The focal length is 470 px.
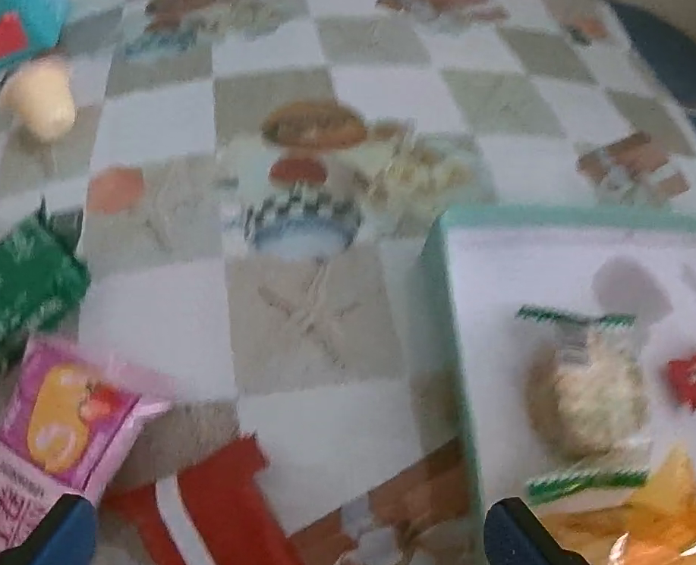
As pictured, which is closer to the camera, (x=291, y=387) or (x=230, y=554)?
(x=230, y=554)

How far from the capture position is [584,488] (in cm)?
15.4

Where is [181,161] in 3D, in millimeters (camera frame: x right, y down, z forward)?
(-80, -62, 216)

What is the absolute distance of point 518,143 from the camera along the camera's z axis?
0.243 metres

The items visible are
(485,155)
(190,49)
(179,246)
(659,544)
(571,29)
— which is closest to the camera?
(659,544)

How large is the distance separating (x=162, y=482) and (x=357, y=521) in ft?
0.236

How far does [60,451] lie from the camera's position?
122 mm

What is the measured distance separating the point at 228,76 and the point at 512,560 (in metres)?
0.264

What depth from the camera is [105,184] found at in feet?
0.682

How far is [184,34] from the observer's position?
26.7 cm

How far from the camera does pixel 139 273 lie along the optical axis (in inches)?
7.40

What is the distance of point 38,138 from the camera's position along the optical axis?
0.211m

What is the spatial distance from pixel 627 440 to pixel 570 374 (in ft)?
0.121

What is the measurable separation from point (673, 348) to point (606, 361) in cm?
7.3

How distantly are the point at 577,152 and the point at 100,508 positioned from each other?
0.992ft

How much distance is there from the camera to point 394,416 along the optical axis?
0.172m

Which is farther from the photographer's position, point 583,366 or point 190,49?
point 190,49

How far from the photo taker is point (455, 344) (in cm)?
16.3

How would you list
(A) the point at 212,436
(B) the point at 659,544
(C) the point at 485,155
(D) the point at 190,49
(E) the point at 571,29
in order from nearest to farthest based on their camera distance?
(B) the point at 659,544, (A) the point at 212,436, (C) the point at 485,155, (D) the point at 190,49, (E) the point at 571,29

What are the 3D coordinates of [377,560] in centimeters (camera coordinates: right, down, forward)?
(1.3, 9.9, 14.8)

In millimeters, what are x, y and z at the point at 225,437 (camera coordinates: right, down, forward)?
(-45, 57, 162)

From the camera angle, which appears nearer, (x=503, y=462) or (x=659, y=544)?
(x=659, y=544)

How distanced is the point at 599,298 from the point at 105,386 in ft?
0.709
